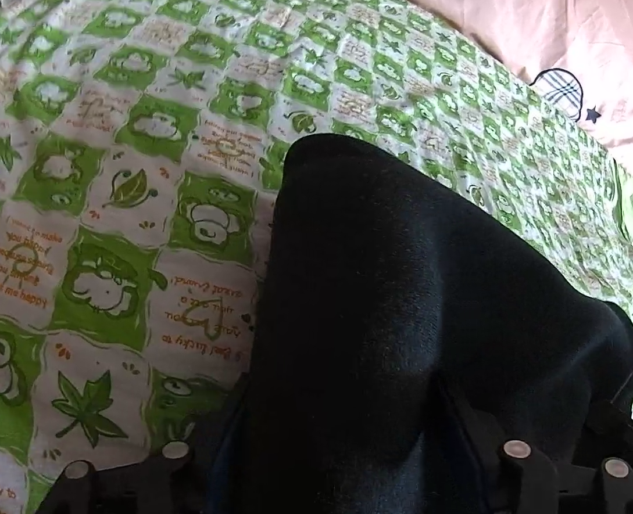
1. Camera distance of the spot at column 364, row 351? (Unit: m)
0.091 m
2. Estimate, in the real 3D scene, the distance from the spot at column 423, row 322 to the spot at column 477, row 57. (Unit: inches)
20.1 in
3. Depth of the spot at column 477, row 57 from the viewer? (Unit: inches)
17.3 in
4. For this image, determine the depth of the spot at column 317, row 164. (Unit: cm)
12.2 cm
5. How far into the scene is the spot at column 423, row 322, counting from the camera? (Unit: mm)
100 mm
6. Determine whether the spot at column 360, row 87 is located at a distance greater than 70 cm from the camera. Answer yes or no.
no
